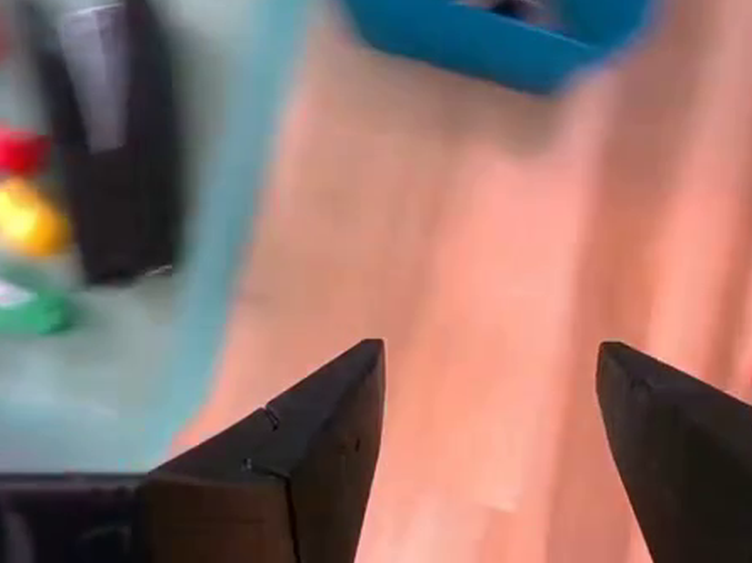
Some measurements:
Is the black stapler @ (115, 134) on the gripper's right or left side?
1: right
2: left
2
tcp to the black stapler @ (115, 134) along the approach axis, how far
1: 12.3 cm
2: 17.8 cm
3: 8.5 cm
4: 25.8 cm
1
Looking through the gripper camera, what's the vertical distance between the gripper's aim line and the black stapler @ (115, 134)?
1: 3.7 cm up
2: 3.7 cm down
1
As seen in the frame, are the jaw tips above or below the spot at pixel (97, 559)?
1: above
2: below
1
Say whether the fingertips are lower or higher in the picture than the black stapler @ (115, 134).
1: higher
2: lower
2
